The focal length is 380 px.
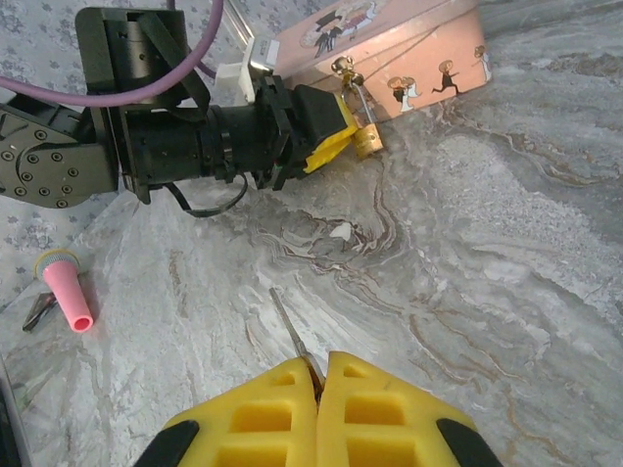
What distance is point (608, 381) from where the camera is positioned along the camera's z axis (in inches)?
6.62

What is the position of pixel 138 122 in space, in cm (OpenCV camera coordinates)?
(-12.4, -8.0, 27.4)

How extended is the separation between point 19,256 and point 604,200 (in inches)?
30.73

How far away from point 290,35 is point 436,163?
277 mm

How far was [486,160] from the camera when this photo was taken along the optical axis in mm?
294

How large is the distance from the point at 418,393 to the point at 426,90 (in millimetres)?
347

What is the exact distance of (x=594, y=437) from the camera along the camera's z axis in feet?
0.520

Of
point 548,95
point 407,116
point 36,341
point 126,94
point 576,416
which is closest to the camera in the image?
point 576,416

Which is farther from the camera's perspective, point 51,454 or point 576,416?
point 51,454

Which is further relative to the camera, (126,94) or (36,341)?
(36,341)

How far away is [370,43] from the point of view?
33.3 cm

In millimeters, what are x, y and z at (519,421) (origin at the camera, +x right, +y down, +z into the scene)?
(96, 87, 175)

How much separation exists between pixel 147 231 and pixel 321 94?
1.048ft

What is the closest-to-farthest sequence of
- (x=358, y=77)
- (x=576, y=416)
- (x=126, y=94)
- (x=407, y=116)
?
(x=576, y=416) → (x=126, y=94) → (x=358, y=77) → (x=407, y=116)

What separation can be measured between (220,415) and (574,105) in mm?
332

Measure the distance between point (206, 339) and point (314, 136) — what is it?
191 mm

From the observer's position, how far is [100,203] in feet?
2.312

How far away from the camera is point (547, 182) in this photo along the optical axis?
0.828ft

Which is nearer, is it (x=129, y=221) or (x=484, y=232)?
(x=484, y=232)

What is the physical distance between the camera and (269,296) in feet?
1.031

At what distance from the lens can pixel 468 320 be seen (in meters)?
0.218

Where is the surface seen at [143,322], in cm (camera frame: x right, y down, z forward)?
(-16.8, 8.9, 38.1)

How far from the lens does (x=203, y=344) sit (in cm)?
31.7
